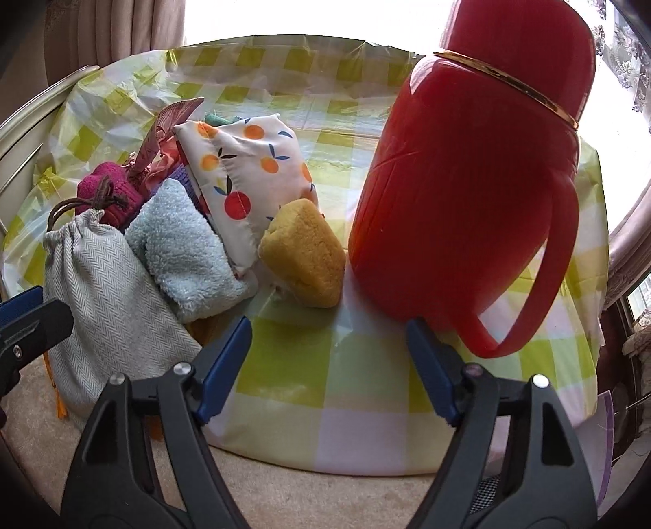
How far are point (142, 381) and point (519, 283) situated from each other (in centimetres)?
30.9

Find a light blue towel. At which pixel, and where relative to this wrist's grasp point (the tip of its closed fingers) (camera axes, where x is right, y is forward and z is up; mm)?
(183,252), offset (-80, -11, 37)

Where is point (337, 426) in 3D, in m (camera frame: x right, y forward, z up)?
(0.005, 0.125, -0.105)

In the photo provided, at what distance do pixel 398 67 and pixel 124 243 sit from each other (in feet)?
1.761

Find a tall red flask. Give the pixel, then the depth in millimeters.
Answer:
(467, 183), 93 millimeters

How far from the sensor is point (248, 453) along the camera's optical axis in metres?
0.106

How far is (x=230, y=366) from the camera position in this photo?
0.086 m

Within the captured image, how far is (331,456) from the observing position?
0.367 feet

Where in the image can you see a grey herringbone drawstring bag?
(109, 293)

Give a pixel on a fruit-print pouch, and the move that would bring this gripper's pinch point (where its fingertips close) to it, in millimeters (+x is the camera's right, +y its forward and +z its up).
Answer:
(248, 179), offset (-56, 28, 86)

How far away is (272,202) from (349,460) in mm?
176

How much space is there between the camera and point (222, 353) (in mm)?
84

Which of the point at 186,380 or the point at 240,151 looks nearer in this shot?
the point at 186,380

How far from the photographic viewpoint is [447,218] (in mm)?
107

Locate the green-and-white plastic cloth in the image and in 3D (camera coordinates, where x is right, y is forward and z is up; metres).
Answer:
(284, 366), at (-0.029, 0.147, -0.073)

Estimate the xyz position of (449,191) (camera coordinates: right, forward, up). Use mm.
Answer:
(54, 100, 28)

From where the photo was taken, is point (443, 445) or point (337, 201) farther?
point (337, 201)

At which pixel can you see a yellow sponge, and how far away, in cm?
(305, 256), 14.2 cm

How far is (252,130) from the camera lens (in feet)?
0.564

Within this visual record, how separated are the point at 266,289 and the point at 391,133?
0.136m

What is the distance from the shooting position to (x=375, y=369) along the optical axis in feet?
0.497

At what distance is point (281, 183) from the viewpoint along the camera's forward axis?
0.561ft

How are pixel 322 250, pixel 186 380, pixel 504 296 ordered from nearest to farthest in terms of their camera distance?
pixel 186 380 → pixel 322 250 → pixel 504 296
